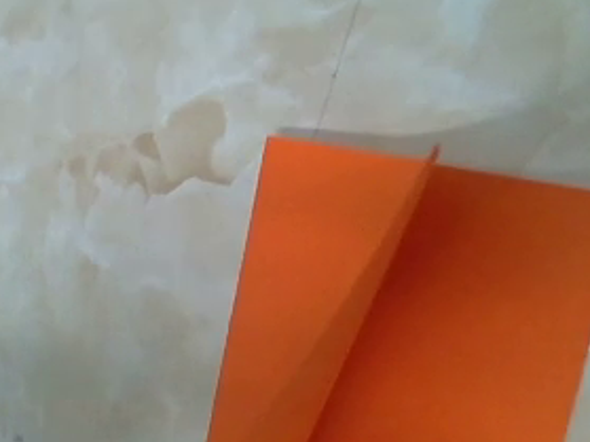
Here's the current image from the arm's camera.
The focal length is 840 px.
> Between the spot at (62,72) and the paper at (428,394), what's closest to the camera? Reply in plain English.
The spot at (62,72) and the paper at (428,394) differ in depth, and the closer of them is the paper at (428,394).
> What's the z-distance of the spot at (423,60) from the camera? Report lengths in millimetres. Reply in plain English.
The camera sees the spot at (423,60) at a depth of 204 millimetres.
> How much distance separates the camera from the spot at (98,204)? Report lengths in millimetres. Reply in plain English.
Looking through the camera, the spot at (98,204) is about 275 millimetres away.
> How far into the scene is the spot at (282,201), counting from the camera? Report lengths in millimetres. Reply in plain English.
The camera sees the spot at (282,201) at a depth of 226 millimetres.
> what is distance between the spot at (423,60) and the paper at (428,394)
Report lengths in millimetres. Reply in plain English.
In the real scene, the spot at (423,60) and the paper at (428,394) are separated by 78 millimetres, point to point.
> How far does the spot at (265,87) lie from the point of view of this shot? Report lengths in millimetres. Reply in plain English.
The depth at the spot at (265,87) is 234 millimetres.
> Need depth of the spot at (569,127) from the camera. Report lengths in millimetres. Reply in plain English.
The depth of the spot at (569,127) is 180 millimetres.
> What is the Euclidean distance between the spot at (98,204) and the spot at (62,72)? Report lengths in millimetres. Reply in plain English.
The Euclidean distance from the spot at (98,204) to the spot at (62,72) measures 55 millimetres.
